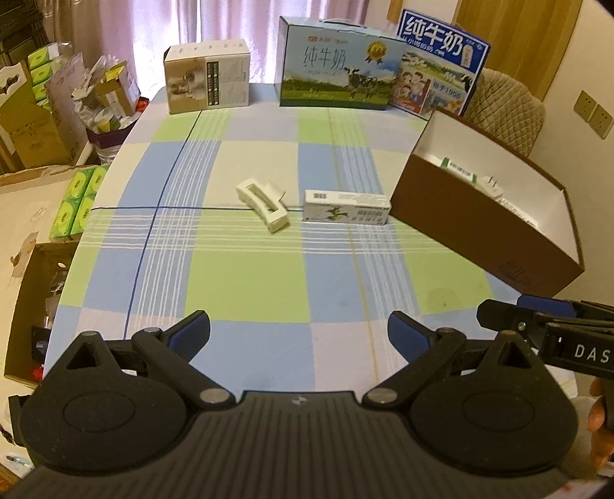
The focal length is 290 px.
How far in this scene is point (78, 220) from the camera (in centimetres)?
56.8

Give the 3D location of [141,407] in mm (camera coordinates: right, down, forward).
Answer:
(-36, 37, 50)

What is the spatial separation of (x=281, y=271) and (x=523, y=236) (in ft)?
1.138

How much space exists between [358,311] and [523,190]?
47.7 centimetres

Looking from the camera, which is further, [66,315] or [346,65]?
[346,65]

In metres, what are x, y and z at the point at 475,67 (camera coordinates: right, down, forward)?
(0.421, -0.421, 0.491)

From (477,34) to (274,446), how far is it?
0.942 m

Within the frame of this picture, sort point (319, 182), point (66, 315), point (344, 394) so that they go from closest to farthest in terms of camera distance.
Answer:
point (344, 394) < point (66, 315) < point (319, 182)

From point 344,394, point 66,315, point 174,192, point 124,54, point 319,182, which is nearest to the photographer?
point 344,394

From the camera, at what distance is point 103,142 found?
88.8 cm

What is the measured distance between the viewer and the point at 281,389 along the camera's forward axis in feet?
0.895

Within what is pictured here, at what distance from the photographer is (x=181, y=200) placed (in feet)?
1.349

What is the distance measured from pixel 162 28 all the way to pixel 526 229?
167.4 centimetres

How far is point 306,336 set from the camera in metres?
0.313

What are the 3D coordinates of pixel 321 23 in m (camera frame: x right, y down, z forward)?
(0.046, -0.467, 0.475)

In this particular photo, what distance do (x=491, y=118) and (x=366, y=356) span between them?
843mm

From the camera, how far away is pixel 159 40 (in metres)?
1.093

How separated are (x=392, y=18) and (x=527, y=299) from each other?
108.5 cm

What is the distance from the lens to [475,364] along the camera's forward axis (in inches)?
3.10

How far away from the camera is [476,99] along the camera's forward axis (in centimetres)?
65.0

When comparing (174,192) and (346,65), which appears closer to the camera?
(174,192)

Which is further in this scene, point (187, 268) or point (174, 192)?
point (174, 192)

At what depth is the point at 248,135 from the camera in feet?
1.717
